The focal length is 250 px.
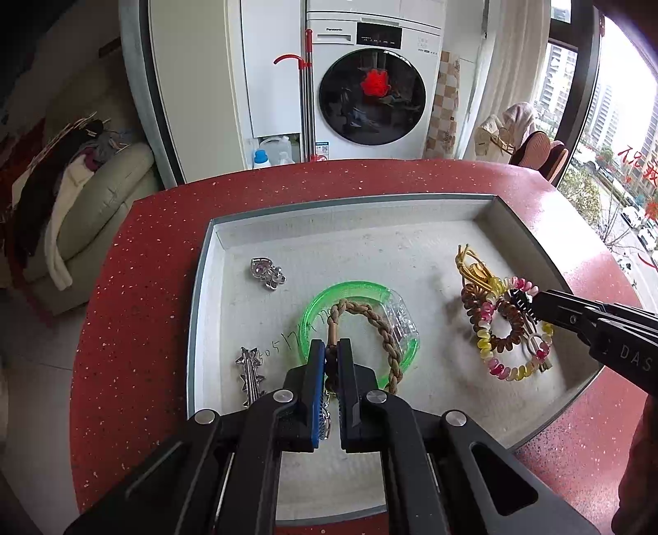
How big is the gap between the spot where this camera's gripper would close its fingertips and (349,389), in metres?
0.050

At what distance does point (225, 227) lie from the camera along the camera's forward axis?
195mm

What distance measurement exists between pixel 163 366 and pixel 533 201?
505 mm

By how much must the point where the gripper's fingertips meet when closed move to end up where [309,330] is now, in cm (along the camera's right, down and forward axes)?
(-1.4, -0.3, 3.0)

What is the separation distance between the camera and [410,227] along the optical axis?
0.760 feet

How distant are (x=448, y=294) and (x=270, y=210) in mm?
158

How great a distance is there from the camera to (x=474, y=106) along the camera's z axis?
1041 mm

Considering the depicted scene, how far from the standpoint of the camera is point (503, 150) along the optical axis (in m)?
0.736

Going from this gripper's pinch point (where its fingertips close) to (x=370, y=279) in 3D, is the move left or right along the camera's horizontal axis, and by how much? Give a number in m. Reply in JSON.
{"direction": "right", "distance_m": 0.030}

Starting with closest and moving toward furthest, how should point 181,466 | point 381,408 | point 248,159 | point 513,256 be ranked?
point 181,466, point 381,408, point 513,256, point 248,159

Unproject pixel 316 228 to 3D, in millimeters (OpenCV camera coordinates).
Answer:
(-13, -46, 217)

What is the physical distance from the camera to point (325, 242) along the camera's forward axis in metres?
0.217

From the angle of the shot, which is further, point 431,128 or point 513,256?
point 431,128

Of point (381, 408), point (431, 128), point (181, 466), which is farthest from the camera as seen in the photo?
point (431, 128)

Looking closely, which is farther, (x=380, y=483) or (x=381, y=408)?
(x=380, y=483)

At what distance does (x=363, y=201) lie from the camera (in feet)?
0.685

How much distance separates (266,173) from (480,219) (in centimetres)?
26.9

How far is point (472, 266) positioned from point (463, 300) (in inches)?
1.82

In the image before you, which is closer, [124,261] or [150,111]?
[124,261]

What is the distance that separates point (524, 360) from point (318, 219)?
8.15 inches

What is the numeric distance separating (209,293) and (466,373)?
0.612 feet

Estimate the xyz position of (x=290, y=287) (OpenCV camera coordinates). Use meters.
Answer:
(-0.031, 0.004, 0.189)

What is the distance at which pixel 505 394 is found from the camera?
0.441 feet

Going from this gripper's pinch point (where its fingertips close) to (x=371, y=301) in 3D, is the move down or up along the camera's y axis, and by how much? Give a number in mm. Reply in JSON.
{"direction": "up", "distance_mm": 21}

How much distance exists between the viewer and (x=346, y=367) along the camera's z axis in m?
0.094

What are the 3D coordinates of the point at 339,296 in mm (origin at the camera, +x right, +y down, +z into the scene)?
(5, 11, 171)

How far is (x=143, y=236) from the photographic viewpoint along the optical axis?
0.238 m
